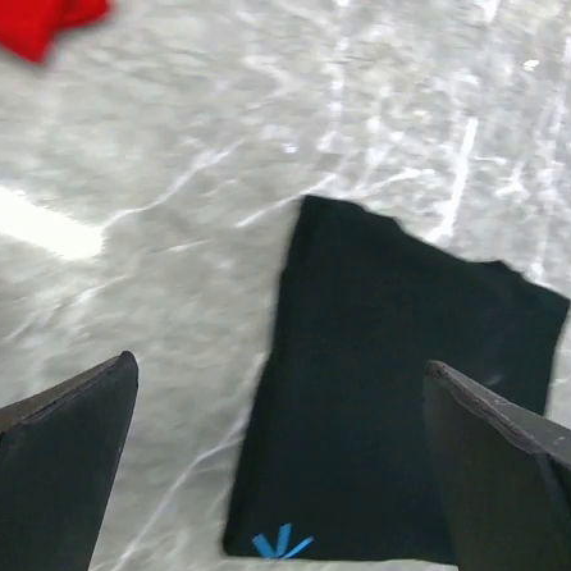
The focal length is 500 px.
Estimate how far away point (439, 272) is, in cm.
37.1
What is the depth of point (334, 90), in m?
0.352
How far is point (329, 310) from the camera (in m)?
0.342
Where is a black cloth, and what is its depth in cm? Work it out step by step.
Location: (334, 480)
Edges: (359, 560), (435, 249)
Span in the image = √((435 − 359)² + (560 − 249)²) = 320 px
Physical span ≈ 23.4 cm
Distance = focal length × physical span / span in the image = 500 × 23.4 / 320 = 36.6 cm
